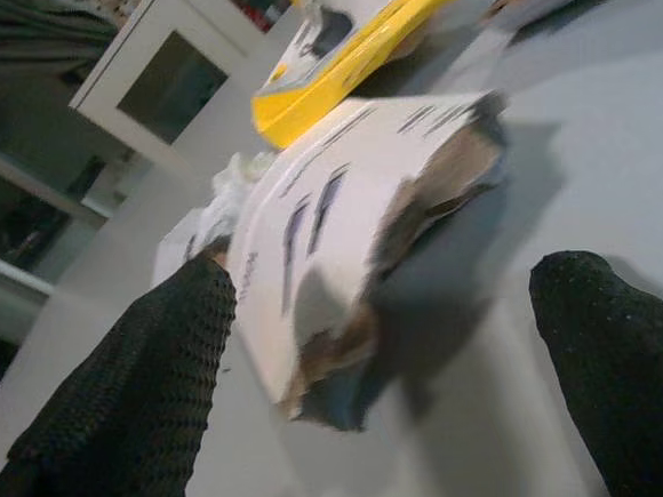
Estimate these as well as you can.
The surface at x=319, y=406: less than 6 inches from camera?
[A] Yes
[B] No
[A] Yes
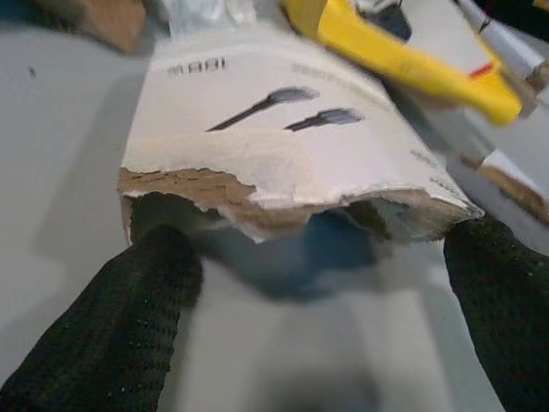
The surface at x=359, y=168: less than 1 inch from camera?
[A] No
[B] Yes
[A] No
